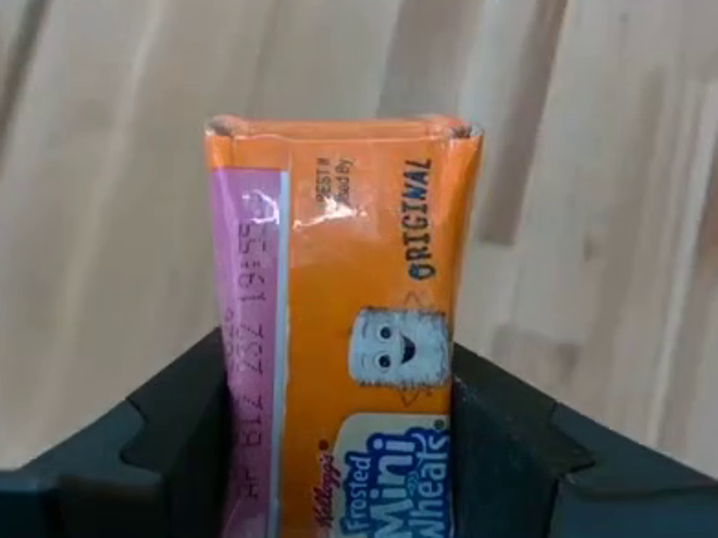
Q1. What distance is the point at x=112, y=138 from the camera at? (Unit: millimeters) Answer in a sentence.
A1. The distance from the camera to the point at x=112, y=138 is 324 millimeters.

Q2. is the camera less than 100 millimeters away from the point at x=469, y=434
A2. yes

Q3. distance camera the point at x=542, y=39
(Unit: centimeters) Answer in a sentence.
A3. In camera coordinates, the point at x=542, y=39 has a depth of 33.8 centimeters.

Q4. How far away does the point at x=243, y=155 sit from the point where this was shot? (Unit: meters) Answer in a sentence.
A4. The depth of the point at x=243, y=155 is 0.079 meters.

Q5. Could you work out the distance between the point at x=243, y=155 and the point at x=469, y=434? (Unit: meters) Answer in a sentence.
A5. The point at x=243, y=155 and the point at x=469, y=434 sit about 0.048 meters from each other.

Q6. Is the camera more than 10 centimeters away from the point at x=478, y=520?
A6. no

